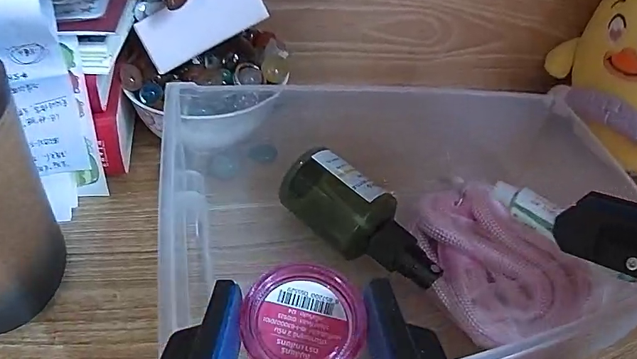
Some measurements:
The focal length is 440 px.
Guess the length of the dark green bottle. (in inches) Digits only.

3.7

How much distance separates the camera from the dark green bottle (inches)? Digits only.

8.5

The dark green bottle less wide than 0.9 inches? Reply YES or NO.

NO

